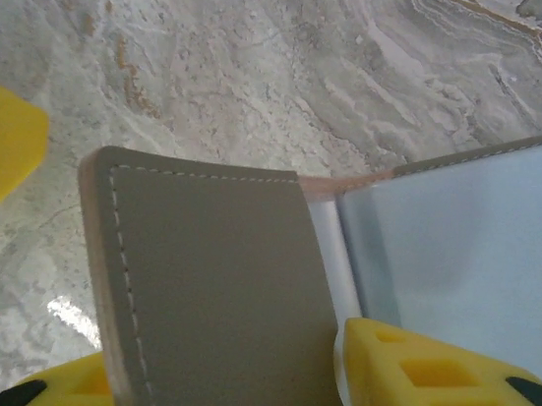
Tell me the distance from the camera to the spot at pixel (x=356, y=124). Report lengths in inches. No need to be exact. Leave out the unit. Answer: 5
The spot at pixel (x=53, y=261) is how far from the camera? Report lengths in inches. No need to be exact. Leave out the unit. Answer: 5
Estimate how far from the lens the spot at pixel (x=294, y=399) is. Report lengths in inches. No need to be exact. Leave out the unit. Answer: 3
